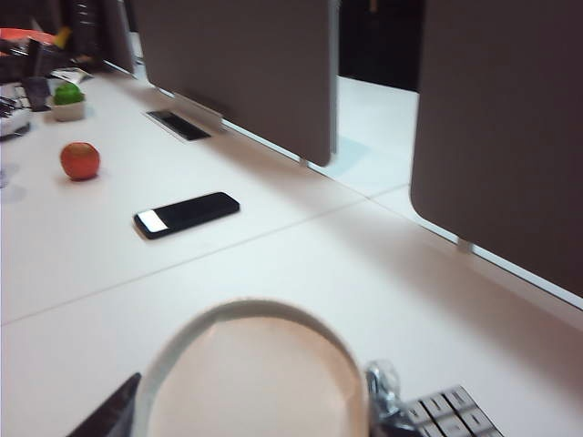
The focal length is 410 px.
Operator: Quick one: depth of point column 84, row 260? No need to be exact. Tell me briefly.
Robot: Maybe 590 millimeters.
Operator: Depth difference? point column 319, row 128 vs. point column 385, row 417. No need to be exact. Tell me briefly.
Robot: About 690 millimeters further away.
Operator: whether point column 400, row 386 is farther from the viewer than point column 51, row 151
Robot: nope
Operator: Tell me the distance from the viewpoint to point column 397, row 367. No need to be exact. Tell me briefly.
Robot: The camera is 412 millimeters from point column 397, row 367.
Operator: What's the depth of point column 525, row 391 in this frame? No need to be exact. Tell me briefly.
Robot: I'd estimate 383 millimeters.
Operator: Can you measure point column 319, row 128 to point column 385, row 417? No need to be exact. Tell me briefly.
Robot: About 720 millimeters apart.
